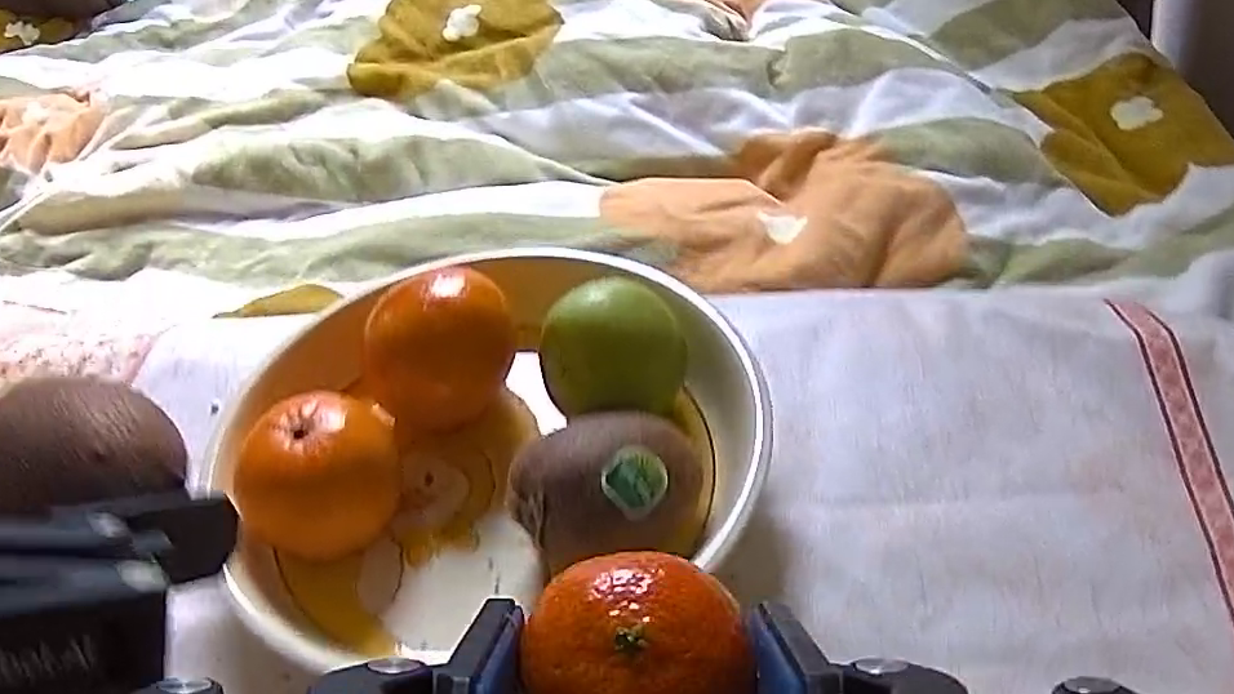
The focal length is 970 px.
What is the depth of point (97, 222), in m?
0.868
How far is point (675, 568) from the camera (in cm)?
13.1
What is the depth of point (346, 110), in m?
0.941
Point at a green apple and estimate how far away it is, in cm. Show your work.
Location: (612, 345)
Edge pixels: (540, 346), (687, 346)
Apparent size = 687 - 540 = 147 px
Physical size ≈ 5.1 cm
Distance = focal length × physical size / apparent size = 970 × 5.1 / 147 = 33.7 cm
